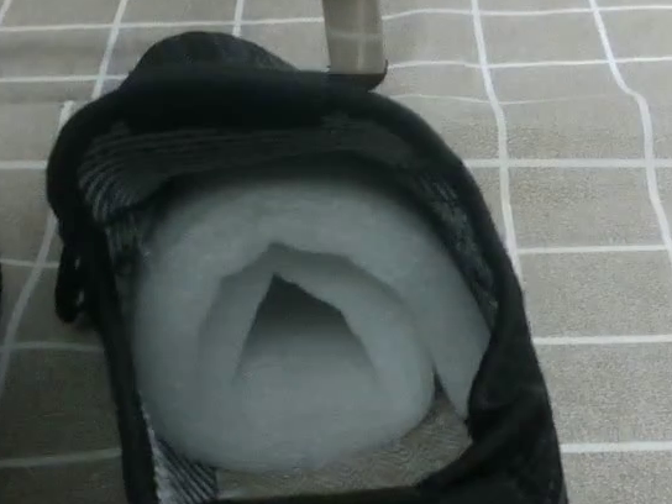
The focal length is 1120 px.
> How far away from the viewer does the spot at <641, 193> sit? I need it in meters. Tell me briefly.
The range from the camera to the spot at <641, 193> is 0.359 m.
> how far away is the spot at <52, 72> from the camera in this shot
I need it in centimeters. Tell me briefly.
From the viewpoint of this photo, the spot at <52, 72> is 43.7 cm away.
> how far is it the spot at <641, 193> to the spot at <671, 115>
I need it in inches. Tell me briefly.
The Euclidean distance from the spot at <641, 193> to the spot at <671, 115> measures 1.8 in.
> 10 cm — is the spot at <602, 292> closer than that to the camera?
No.
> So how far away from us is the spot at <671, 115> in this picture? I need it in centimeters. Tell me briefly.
The camera sees the spot at <671, 115> at a depth of 39.1 cm.
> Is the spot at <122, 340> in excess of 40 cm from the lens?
No.
